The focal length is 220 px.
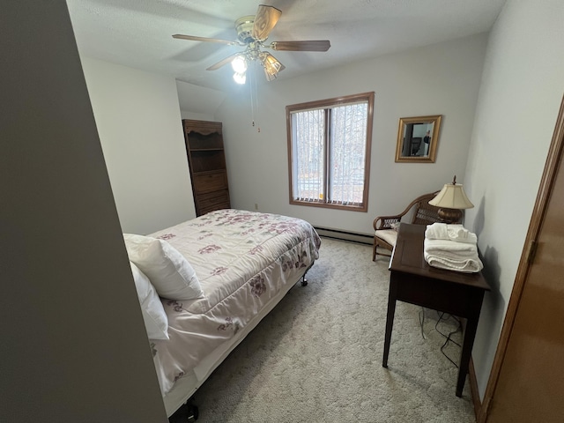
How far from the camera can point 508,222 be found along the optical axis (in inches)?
45.1

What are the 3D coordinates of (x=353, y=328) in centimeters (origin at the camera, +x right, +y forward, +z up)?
(59, 182, -97)

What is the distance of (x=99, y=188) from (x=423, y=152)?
3.09 meters

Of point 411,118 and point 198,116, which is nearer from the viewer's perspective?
point 411,118

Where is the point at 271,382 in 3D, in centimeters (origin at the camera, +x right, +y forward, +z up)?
(-7, 143, -111)

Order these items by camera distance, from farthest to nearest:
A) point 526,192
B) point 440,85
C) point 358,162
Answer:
point 358,162 → point 440,85 → point 526,192

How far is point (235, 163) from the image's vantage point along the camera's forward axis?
4.27m

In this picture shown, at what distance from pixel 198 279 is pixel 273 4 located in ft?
6.70

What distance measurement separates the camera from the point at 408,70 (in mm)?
2545

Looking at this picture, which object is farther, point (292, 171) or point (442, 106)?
point (292, 171)

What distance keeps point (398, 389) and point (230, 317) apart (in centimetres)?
112

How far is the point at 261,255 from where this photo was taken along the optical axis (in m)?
1.72

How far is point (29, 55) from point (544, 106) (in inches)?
66.5

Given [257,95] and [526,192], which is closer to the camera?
[526,192]

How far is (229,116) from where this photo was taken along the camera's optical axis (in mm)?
4043

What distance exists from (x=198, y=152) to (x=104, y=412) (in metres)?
4.15

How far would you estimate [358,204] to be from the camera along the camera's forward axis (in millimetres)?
3279

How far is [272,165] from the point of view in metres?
3.83

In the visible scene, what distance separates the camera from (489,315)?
1.25 metres

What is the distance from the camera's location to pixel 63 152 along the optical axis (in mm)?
447

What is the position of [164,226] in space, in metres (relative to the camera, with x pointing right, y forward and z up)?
(-1.75, 3.27, -0.22)

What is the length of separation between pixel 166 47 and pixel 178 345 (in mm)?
2677

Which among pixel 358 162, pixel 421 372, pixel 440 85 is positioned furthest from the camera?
pixel 358 162
